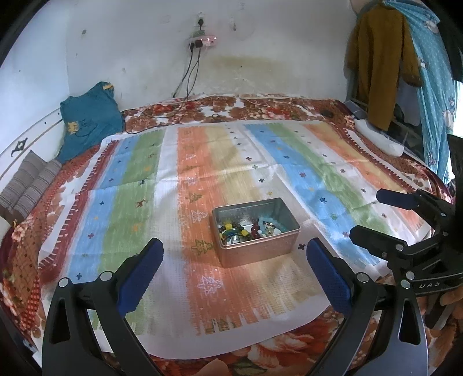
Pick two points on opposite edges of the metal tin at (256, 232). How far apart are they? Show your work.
Actual span ≈ 11.3 cm
Endpoints: (250, 202), (262, 260)
Apparent span = √((262 − 250)² + (260 − 202)²) = 59 px
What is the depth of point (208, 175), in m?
0.51
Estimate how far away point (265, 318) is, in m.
0.21
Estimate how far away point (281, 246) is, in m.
0.30
